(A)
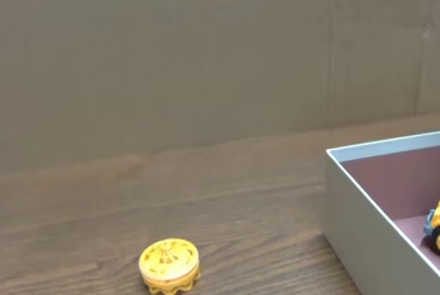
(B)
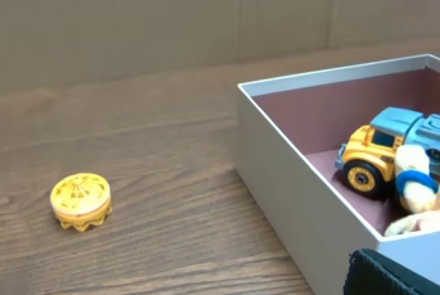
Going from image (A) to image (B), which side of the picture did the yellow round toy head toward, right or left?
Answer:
left
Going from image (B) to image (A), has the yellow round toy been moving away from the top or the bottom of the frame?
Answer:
the top
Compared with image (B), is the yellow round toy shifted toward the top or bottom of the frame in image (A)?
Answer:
bottom
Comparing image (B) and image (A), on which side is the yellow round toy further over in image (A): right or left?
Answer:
right
